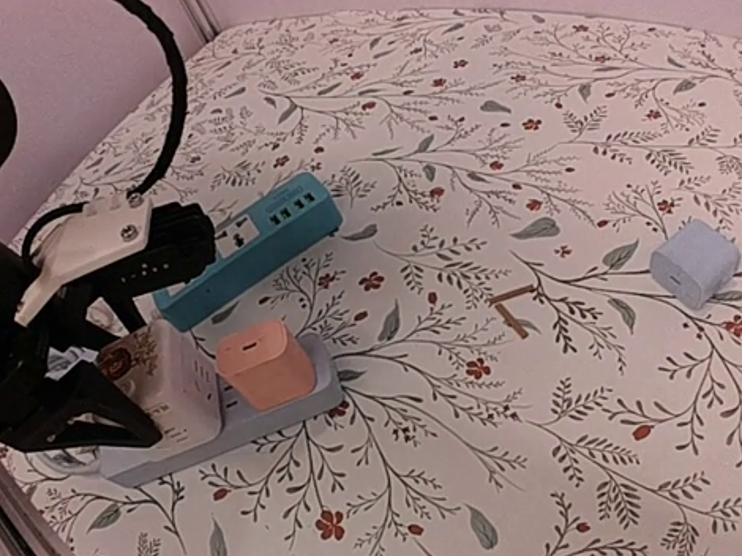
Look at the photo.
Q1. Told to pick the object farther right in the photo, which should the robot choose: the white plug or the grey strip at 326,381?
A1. the grey strip

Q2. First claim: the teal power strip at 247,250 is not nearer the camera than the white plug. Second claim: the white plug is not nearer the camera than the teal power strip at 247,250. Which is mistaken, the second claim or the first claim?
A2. the second claim

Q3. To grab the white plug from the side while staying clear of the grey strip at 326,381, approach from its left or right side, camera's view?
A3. left

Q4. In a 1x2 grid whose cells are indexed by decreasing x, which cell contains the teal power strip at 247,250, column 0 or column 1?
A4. column 1

